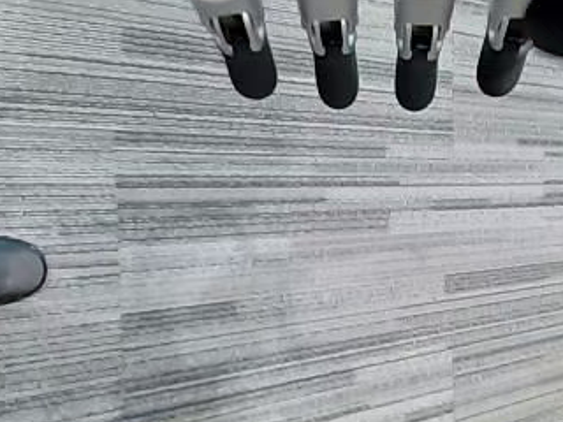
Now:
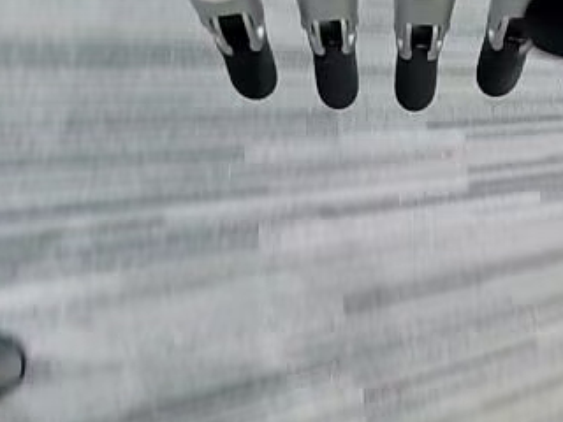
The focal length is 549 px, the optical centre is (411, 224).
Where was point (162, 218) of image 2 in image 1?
[326, 197]
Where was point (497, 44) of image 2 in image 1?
on the gripper
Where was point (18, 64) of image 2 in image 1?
hidden
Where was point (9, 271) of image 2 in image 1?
[217, 228]
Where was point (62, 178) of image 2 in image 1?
[260, 157]
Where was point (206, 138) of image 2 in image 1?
[362, 135]
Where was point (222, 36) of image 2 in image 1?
on the gripper
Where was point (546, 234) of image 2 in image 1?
out of view
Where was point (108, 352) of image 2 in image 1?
[278, 302]
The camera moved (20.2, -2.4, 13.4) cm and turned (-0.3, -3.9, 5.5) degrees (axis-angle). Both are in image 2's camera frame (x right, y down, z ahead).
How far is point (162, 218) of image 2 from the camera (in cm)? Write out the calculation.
Match in image 1: (326, 197)
Lens distortion: small
Without the rotation = (326, 197) rotated by (0.3, 3.9, -5.5) degrees = (362, 201)
Disparity in x = 362 - 162 = 200 px
Pixels from centre = 362 - 411 = -49 px
Depth = (focal length · move right - pixels from centre · move ahead) / disparity = (549 · 20.2 - (-49) · 13.4) / 200 = (11089.8 - (-656.6)) / 200 = 11746.4 / 200 = 58.7 cm
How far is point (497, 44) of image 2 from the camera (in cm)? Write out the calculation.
Match in image 1: it moves with the camera, so can't triangulate
Depth by eye ≈ 13.7 cm
